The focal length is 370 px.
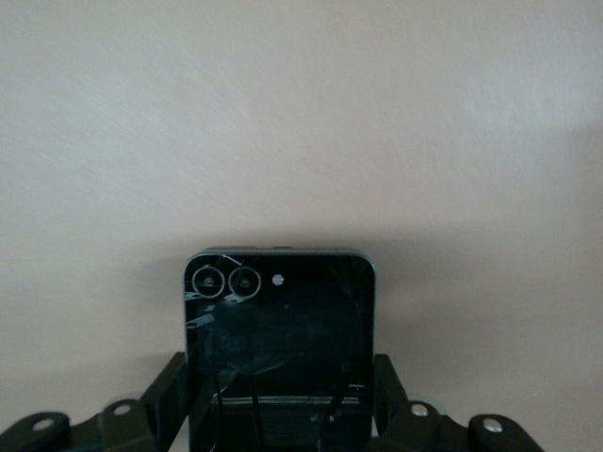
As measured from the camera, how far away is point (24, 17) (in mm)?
157

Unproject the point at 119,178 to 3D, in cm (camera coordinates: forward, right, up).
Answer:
(16.6, -8.5, 2.4)

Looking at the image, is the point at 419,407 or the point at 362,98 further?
the point at 362,98

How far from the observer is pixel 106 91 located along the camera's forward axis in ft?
0.528

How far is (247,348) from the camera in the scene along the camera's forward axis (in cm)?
14.0

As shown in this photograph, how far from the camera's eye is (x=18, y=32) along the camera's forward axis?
0.157 meters

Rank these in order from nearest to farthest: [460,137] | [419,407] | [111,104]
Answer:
[419,407], [111,104], [460,137]

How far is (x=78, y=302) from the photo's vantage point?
172 mm

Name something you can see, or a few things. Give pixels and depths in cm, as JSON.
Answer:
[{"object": "small squarish black phone", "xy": [279, 320], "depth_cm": 14.0}]

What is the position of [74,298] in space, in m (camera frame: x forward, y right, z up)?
(0.171, -0.109, -0.032)

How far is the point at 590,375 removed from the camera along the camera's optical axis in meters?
0.205

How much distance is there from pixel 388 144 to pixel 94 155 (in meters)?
0.137

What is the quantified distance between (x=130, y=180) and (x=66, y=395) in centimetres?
10.9

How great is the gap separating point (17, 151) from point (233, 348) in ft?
0.430

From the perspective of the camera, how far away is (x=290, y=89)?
0.574 feet

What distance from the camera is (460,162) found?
185 millimetres

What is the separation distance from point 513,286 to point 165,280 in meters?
0.179

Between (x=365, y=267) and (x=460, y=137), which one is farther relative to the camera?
(x=460, y=137)
